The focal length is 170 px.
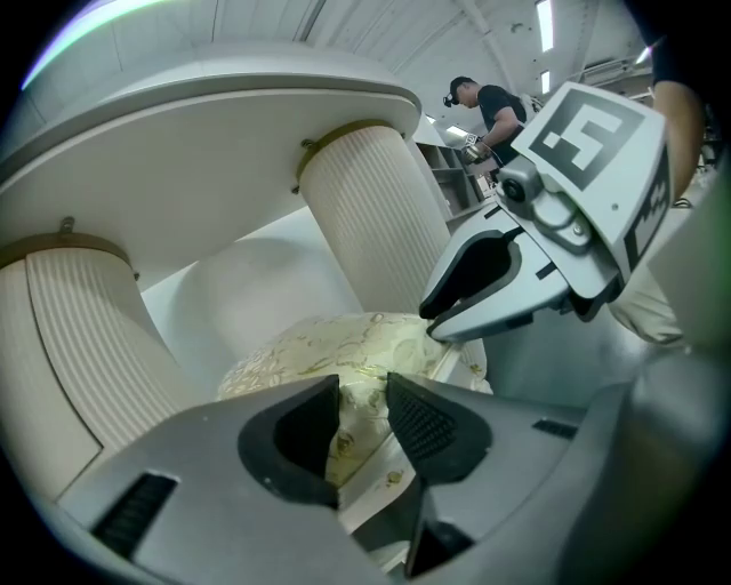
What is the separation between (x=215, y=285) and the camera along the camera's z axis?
47.3 cm

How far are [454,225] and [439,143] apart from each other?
3.427 ft

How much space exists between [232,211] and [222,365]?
0.491 meters

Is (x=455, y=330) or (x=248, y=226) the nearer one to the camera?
(x=455, y=330)

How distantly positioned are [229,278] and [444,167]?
156.0 centimetres

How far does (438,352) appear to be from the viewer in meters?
0.123

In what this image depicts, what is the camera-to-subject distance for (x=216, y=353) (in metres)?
0.455

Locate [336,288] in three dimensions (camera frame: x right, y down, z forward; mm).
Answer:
(-118, -10, 702)

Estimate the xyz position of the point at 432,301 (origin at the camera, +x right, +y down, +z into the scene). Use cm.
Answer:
(5.8, 0.9, 14.3)

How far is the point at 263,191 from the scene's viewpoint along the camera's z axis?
345mm

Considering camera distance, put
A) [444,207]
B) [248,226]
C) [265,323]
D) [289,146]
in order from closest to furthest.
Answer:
[289,146] < [248,226] < [265,323] < [444,207]

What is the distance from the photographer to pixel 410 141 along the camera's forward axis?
2.978 ft

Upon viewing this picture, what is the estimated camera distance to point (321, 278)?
672mm

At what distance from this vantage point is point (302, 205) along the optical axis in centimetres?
55.9

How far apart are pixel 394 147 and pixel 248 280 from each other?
584mm

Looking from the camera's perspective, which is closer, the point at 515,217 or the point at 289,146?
the point at 515,217

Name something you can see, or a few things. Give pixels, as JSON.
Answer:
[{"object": "person", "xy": [490, 110]}]

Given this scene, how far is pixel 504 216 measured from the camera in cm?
10.7
